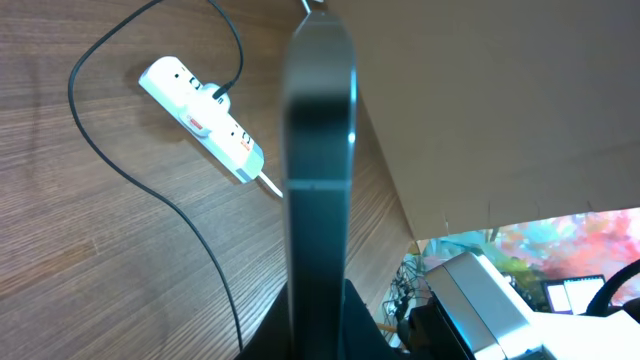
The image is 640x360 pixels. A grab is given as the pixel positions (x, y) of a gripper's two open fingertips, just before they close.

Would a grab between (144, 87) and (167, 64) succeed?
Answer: No

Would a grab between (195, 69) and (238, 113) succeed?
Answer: Yes

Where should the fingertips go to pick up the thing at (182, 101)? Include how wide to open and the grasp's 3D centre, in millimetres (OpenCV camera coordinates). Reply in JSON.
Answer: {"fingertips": [[211, 77], [234, 100]], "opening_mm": 41, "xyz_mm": [-128, -119, 422]}

